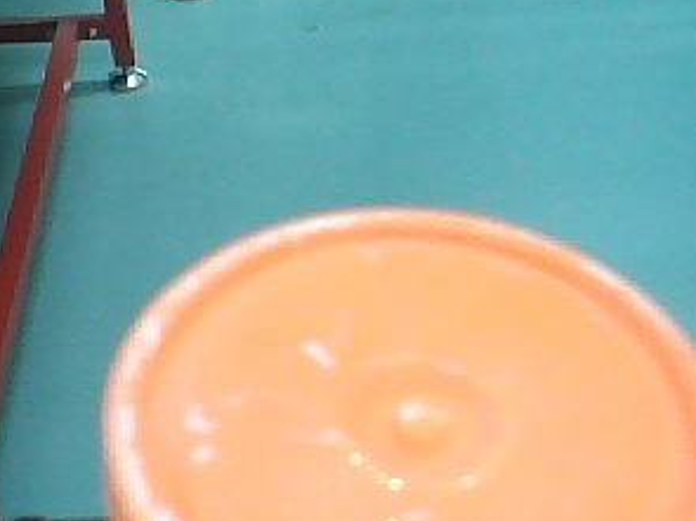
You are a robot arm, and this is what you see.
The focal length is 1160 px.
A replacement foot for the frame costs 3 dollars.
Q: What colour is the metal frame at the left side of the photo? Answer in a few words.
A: Dark red
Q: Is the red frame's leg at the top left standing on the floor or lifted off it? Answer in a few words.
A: Standing on the floor
Q: What's the as-the-crow-flies distance from the point at 685,57 to the orange cylinder at 421,427? Measure in mm. No need to be exact. Format: JSON
A: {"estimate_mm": 2342}
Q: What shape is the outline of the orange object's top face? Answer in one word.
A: Round
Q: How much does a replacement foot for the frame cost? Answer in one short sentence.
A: A replacement foot costs 3 dollars.
